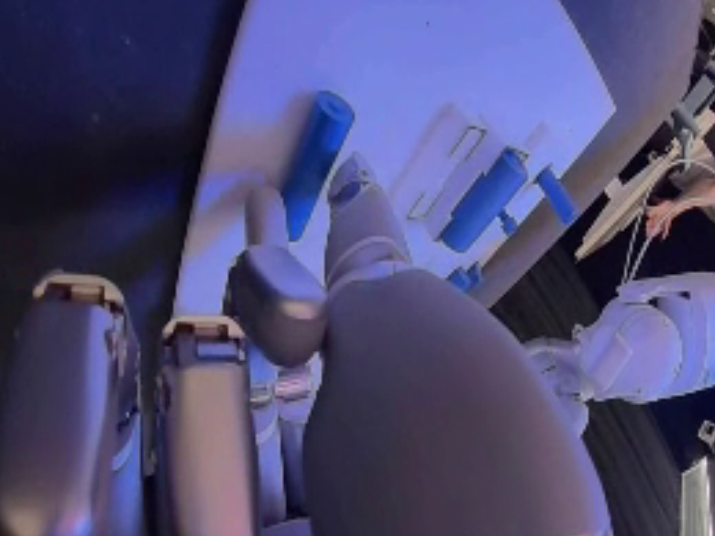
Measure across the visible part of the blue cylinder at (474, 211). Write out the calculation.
Physical size ≈ 6.2 cm
Opposite edges: (446, 245), (521, 157)
Apparent size = √((521 - 446)² + (245 - 157)²) = 116 px
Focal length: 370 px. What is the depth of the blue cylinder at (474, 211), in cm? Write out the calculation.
Depth = focal length · physical size / apparent size = 370 · 6.2 / 116 = 19.8 cm
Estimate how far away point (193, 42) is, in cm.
8.6
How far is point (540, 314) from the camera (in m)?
1.88
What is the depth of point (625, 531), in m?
1.64
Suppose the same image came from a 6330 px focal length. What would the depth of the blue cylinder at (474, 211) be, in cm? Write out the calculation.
Depth = focal length · physical size / apparent size = 6330 · 6.2 / 116 = 338.3 cm
